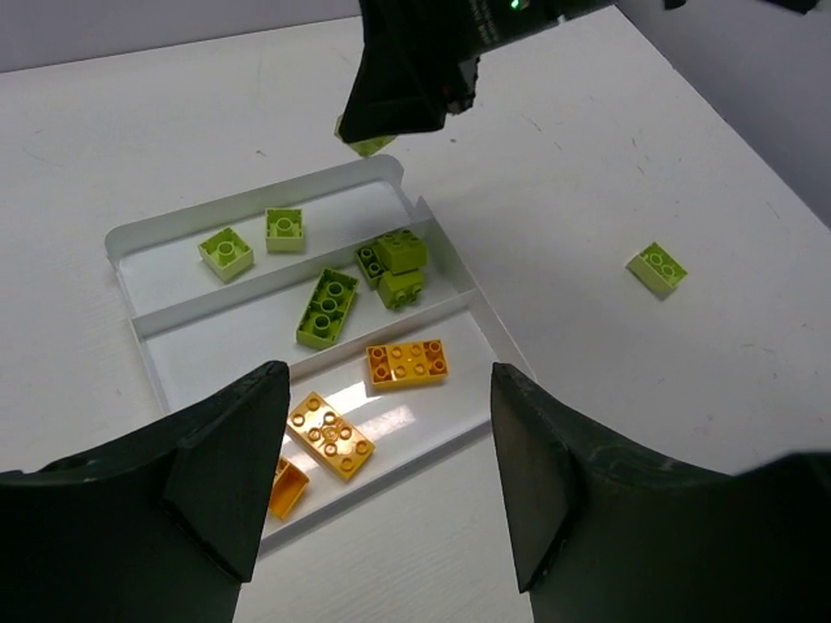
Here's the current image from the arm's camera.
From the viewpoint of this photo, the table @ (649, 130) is twenty-five inches away.
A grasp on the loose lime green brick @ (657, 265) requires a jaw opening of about two inches.
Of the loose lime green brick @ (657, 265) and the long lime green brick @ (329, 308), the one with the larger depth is the loose lime green brick.
